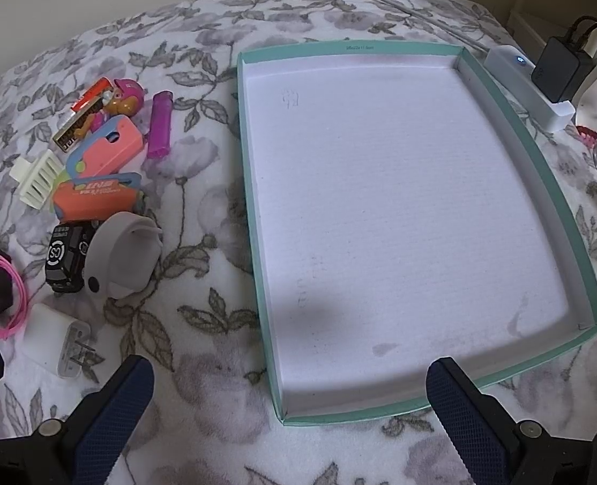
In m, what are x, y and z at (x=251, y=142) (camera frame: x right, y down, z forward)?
(-0.036, -0.077, 0.246)

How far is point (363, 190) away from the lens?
224 mm

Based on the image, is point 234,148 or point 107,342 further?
point 234,148

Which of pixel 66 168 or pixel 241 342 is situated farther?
pixel 66 168

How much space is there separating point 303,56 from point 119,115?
6.75 inches

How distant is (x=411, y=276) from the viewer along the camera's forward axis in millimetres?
197

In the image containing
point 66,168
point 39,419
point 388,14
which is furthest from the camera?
point 388,14

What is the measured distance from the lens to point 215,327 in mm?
191

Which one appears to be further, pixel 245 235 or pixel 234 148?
pixel 234 148

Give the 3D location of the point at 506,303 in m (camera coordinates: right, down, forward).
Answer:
(0.139, 0.039, 0.186)

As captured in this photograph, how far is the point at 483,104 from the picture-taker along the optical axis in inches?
10.29

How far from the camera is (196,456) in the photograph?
0.156 metres

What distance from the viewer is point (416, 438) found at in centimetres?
15.7

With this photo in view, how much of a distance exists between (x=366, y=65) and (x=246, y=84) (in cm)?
11.6

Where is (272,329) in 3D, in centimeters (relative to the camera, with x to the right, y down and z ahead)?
(-1.5, 5.0, 18.4)

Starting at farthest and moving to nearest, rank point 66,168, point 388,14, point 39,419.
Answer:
point 388,14 > point 66,168 > point 39,419

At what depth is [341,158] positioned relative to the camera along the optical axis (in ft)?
0.775

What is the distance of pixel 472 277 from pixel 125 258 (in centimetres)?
23.8

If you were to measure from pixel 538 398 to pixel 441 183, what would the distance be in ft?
0.560

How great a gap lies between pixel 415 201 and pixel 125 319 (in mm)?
213

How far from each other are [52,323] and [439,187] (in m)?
0.284

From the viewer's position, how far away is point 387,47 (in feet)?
0.885

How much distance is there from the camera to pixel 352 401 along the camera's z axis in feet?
0.552
